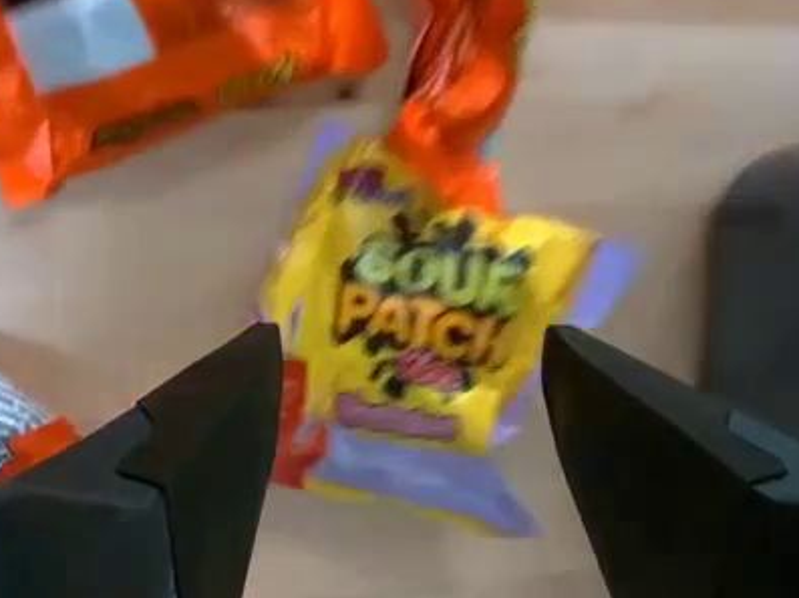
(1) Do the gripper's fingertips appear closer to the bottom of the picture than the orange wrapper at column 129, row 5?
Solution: Yes.
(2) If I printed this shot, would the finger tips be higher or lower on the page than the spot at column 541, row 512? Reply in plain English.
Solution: The finger tips are higher in the shot.
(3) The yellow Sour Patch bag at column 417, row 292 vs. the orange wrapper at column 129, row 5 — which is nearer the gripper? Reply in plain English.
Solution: closer: the yellow Sour Patch bag
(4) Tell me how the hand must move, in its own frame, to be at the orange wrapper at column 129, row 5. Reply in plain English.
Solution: Move 5.3 cm left, 5.6 cm up and 3.1 cm forward.
